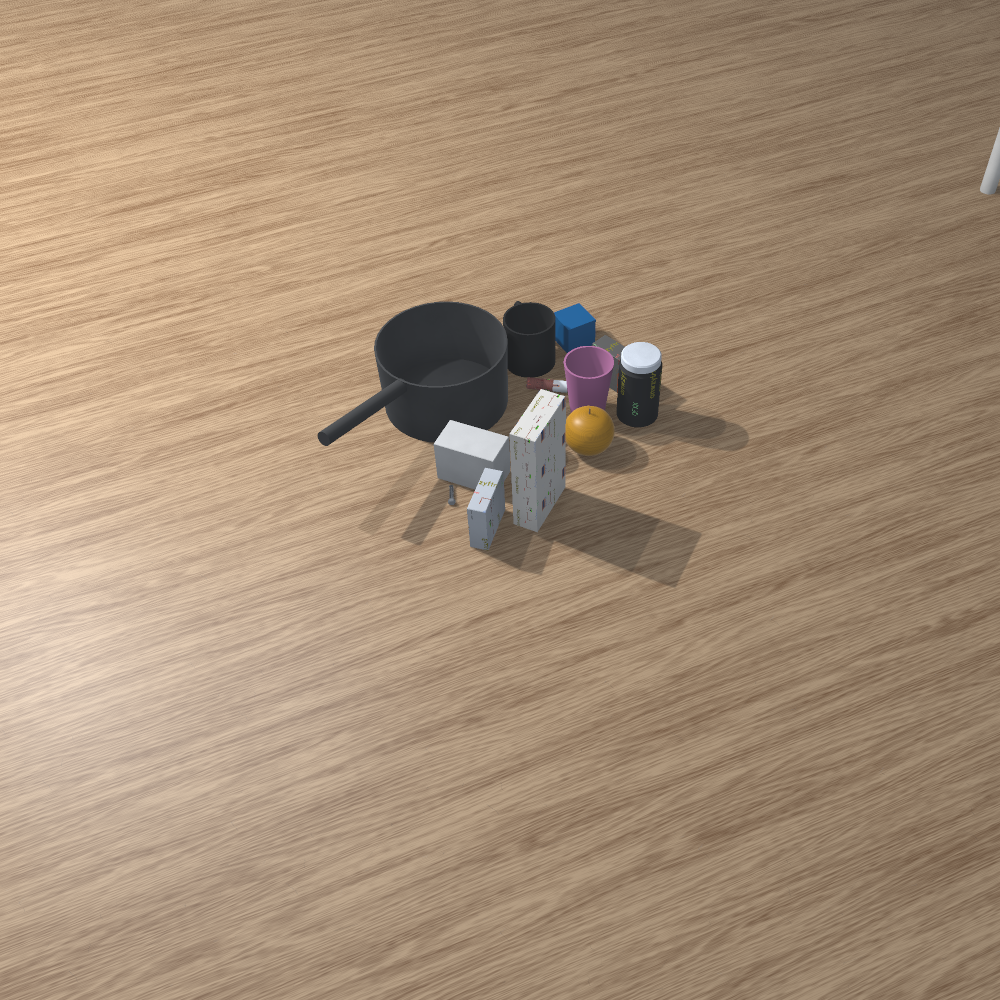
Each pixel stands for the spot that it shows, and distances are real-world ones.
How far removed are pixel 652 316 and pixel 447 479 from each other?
49.7 centimetres

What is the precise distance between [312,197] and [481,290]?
0.457 metres

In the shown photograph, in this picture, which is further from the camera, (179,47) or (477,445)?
(179,47)

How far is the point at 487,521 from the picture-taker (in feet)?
4.827

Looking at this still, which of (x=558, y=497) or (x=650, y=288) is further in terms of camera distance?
(x=650, y=288)

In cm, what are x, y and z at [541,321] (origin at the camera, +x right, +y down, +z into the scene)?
(6.7, -28.7, 175.7)

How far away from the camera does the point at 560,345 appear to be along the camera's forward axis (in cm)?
179.6

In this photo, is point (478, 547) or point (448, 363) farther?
point (448, 363)

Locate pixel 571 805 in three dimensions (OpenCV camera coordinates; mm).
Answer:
(82, 349, 1251)

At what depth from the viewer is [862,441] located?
1.624m

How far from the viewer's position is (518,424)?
1.420 meters

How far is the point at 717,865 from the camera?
47.13 inches

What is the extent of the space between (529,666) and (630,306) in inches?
29.34

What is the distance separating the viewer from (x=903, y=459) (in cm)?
159.6

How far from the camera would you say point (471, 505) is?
146.0 centimetres

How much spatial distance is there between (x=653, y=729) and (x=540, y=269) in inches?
36.84

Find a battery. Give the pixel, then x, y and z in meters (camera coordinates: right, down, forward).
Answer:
[546,384], at (0.073, -0.181, 1.713)

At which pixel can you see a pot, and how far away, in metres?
(436, 360), 1.780 metres

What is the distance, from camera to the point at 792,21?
255.2 centimetres
